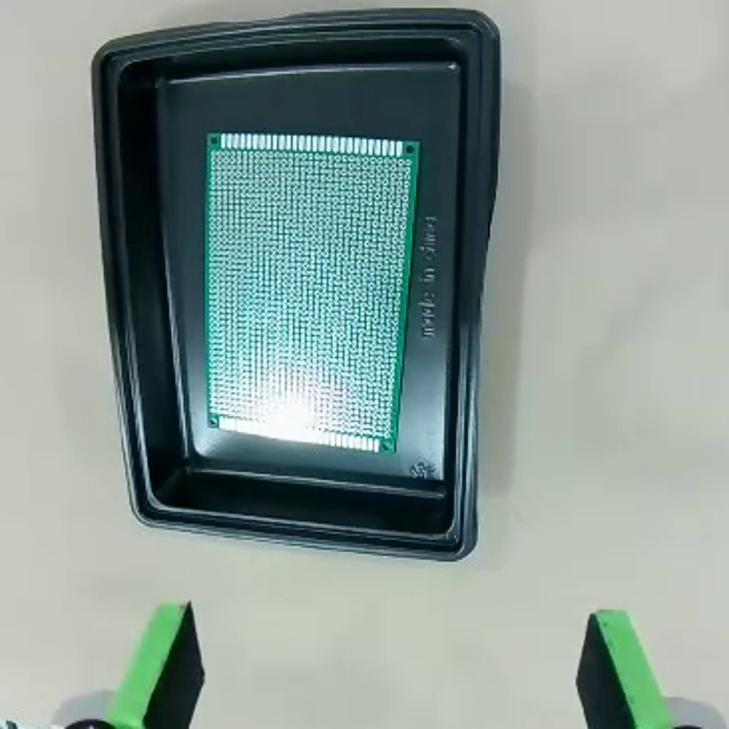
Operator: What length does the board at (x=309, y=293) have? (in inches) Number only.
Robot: 4.7
